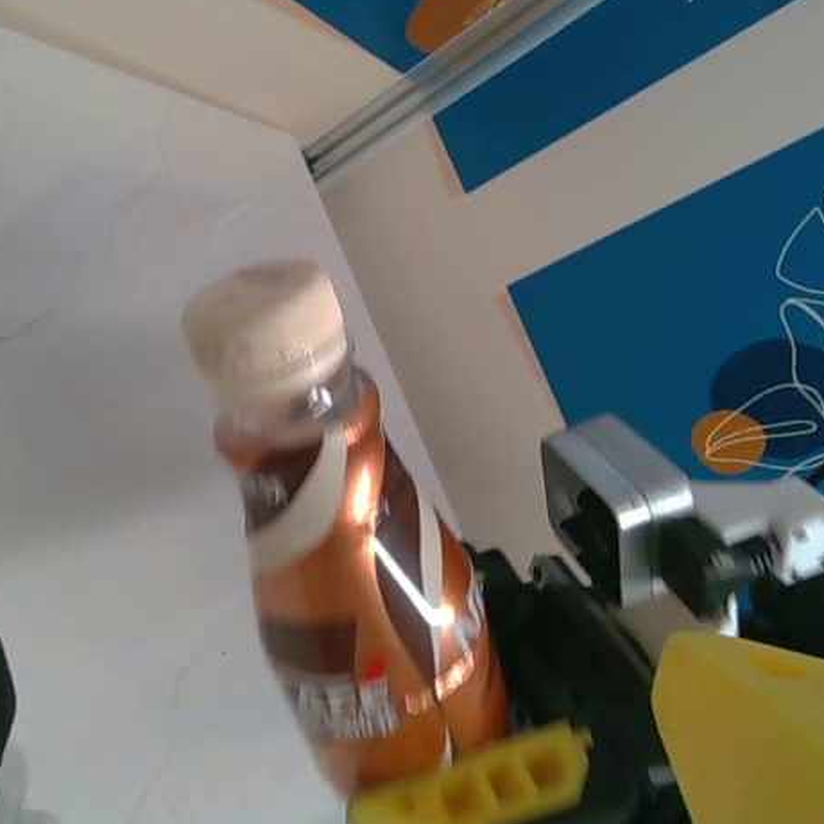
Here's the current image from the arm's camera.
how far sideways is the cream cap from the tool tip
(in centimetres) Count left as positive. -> 1.3
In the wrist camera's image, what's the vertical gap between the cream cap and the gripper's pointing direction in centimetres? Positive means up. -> 2.8
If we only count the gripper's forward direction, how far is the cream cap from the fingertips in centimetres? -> 5.8
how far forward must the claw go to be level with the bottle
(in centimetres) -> 5.5
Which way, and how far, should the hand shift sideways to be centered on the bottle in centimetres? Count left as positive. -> -0.4
